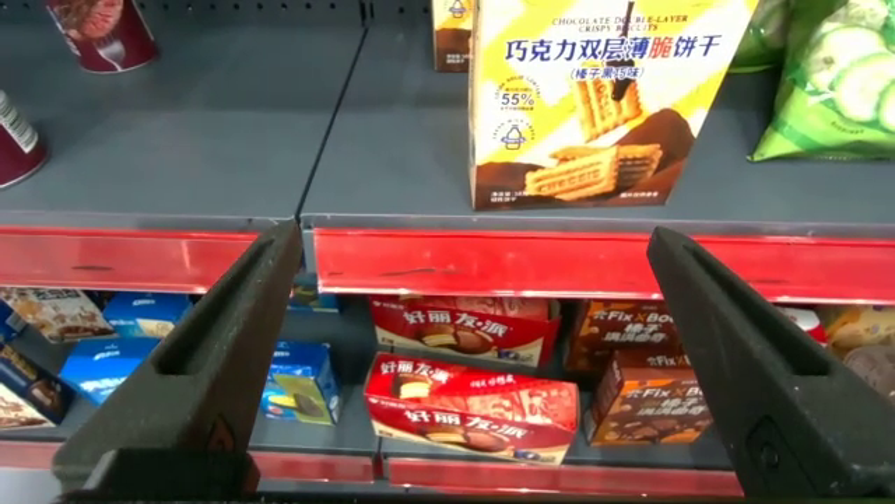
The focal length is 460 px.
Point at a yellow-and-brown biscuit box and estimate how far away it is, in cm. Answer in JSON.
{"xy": [597, 72], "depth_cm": 21.6}
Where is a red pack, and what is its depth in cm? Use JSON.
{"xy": [501, 415], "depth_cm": 51.4}
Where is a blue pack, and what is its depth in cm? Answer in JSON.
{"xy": [104, 361], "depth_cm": 52.2}
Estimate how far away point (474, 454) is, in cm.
58.4
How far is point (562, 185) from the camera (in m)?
0.27
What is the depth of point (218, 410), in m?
0.08
